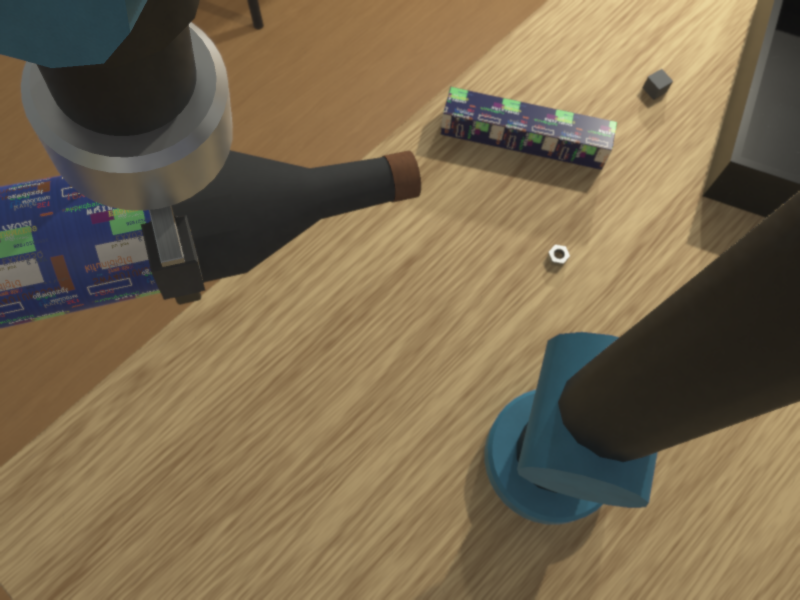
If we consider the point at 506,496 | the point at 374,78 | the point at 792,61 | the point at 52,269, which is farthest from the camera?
the point at 374,78

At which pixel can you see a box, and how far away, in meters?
(528, 128), 0.811 meters

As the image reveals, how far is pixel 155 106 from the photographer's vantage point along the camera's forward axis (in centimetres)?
28.0

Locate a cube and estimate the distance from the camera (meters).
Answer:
(657,84), 0.859 meters

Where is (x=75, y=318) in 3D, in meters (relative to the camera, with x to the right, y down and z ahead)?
(-0.742, 0.042, 1.706)

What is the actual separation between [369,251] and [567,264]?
0.700 ft

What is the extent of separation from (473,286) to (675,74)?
37.2 centimetres

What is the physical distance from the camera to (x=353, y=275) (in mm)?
793

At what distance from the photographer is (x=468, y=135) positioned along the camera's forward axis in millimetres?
843

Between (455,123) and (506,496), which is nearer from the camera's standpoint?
(506,496)

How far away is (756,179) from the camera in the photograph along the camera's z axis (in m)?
0.77

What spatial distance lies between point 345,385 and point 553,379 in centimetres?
26.7

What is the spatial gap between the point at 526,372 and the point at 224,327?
314 mm

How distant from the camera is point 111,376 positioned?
2.465 ft

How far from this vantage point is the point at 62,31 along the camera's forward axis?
0.19 m

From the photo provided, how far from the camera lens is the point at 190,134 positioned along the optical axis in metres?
0.30

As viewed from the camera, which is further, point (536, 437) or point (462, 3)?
point (462, 3)

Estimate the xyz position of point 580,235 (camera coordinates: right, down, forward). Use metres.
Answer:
(0.197, -0.070, 0.813)

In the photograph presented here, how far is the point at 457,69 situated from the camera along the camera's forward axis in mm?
1963
